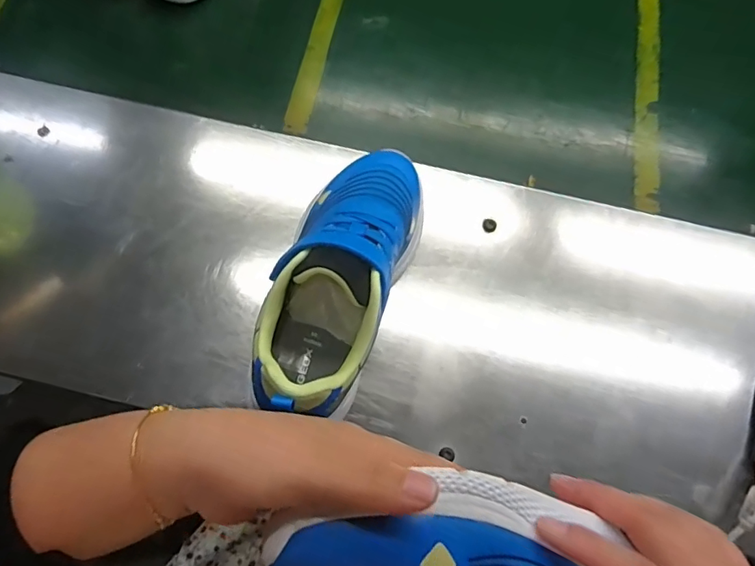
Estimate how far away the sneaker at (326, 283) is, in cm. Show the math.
Edges: (389, 150), (280, 412)
Physical size across the line of sight: about 20.9 cm
Size in pixels = sqrt((389 - 280)^2 + (412 - 150)^2) = 284 px
Focal length: about 500 px
Distance from the camera = focal length * physical size / size in pixels = 500 * 20.9 / 284 = 36.8 cm
